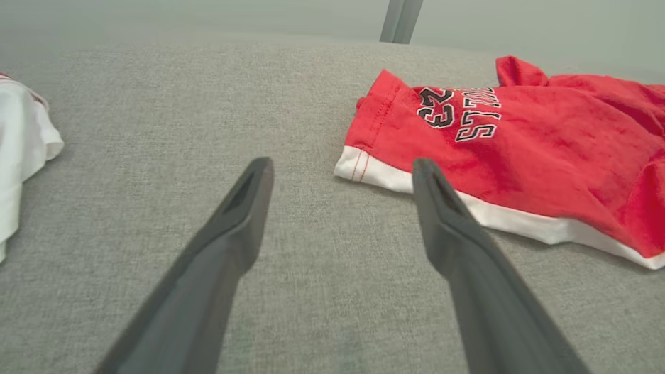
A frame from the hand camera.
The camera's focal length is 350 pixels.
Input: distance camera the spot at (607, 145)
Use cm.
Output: 22.2 cm.
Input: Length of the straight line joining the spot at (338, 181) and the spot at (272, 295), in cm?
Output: 8.1 cm.
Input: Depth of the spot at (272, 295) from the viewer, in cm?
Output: 16.5 cm.
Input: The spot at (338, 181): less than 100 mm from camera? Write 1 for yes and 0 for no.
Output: 0
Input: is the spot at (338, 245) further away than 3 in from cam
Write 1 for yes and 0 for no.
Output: 1
